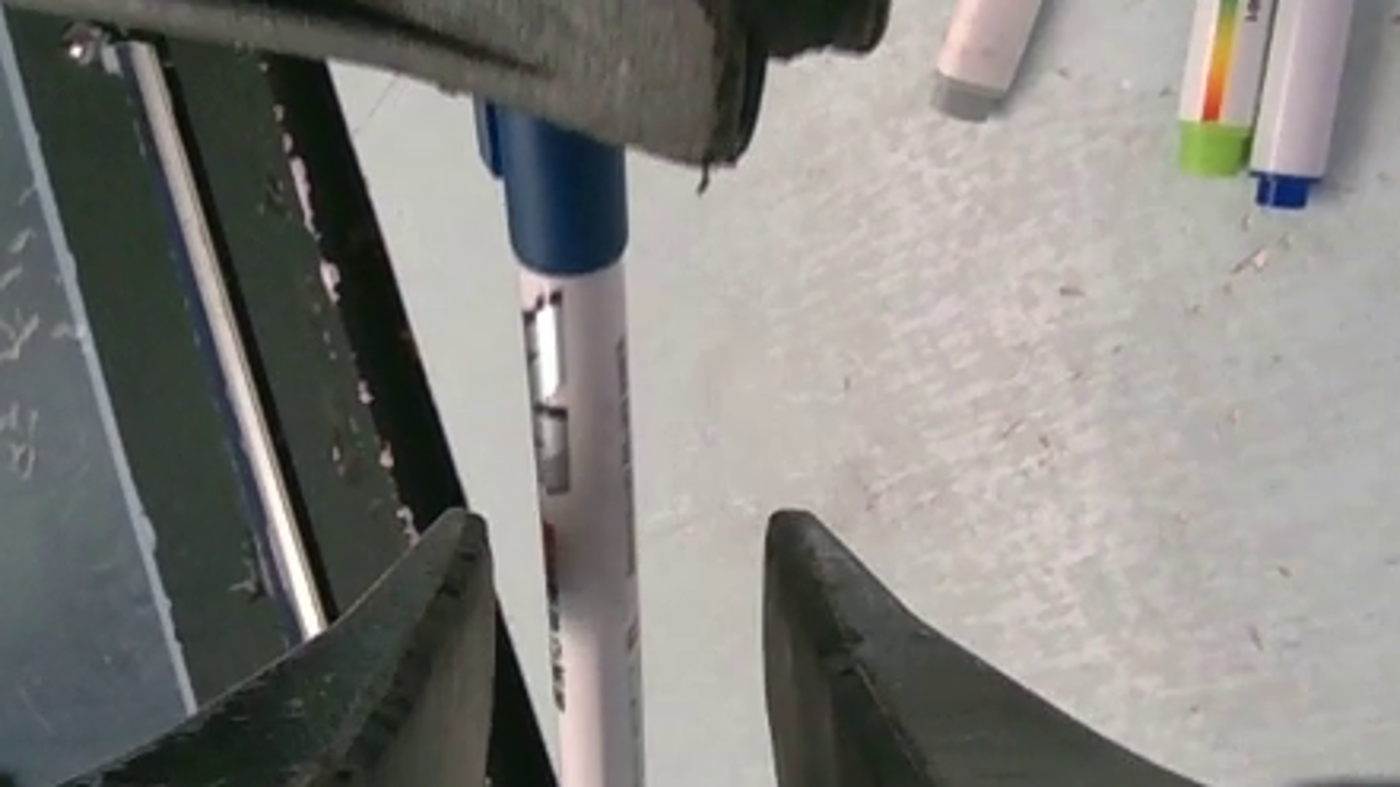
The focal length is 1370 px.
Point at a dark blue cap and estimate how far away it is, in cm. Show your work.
Location: (560, 172)
Endpoints: (506, 188), (626, 188)
Apparent span = 626 - 506 = 120 px
Real span: about 1.0 cm
Distance = focal length * real span / apparent span = 1370 * 1.0 / 120 = 11.4 cm
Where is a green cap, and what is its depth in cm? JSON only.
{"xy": [1214, 147], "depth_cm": 19.8}
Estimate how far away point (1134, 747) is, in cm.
22.7
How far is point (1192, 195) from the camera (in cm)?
20.9
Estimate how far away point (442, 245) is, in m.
0.323
